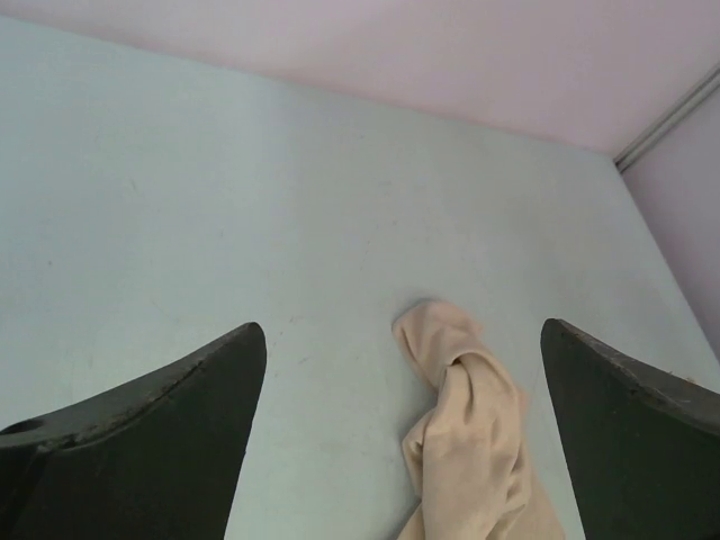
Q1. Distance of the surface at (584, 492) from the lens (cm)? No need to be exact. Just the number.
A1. 11

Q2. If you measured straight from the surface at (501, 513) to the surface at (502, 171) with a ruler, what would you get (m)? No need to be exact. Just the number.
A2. 0.55

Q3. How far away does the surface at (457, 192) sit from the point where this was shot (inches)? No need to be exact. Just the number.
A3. 29

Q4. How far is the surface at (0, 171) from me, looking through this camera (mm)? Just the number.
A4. 510

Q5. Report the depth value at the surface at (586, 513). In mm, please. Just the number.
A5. 107

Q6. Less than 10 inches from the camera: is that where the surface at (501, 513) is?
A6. no

